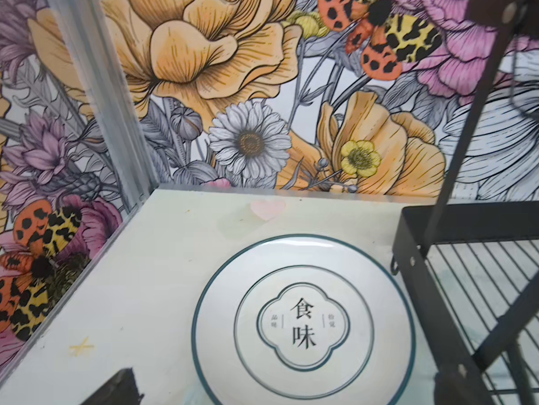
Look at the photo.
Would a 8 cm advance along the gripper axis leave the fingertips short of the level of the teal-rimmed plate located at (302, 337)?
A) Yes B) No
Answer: A) Yes
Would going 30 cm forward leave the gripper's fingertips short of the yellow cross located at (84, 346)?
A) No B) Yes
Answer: A) No
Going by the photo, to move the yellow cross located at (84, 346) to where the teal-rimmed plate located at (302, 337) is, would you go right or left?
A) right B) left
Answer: A) right
